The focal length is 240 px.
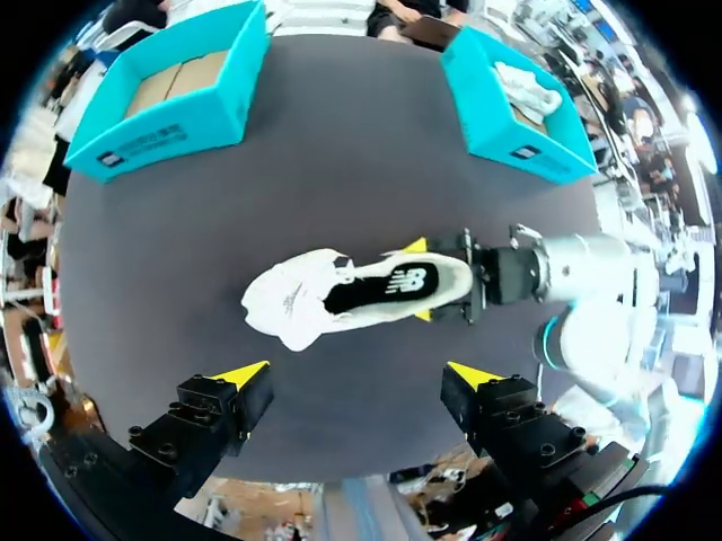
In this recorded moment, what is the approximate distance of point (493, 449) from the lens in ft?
0.16

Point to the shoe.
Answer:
[339,295]

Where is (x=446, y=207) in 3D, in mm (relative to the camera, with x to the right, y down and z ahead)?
(149, -116, 378)

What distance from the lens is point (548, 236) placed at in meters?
0.44

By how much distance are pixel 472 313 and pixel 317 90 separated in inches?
17.59

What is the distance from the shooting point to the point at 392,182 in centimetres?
35.9

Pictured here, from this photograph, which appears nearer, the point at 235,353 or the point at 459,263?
the point at 459,263

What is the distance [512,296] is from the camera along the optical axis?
0.23 meters

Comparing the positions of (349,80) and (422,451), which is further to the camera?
(422,451)

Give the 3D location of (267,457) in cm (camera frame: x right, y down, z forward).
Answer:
(-17.1, 34.0, 32.8)

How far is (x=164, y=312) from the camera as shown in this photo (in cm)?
29.5

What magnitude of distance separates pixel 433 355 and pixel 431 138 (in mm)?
390

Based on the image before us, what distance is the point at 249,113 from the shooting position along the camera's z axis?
31.1 centimetres

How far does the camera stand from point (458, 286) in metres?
0.27

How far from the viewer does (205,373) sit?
310mm

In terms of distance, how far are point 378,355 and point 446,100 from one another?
20.34 inches

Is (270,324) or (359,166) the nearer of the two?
(270,324)

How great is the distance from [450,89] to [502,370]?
0.62 meters

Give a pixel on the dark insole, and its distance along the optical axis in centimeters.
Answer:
(389, 282), 32.5 centimeters
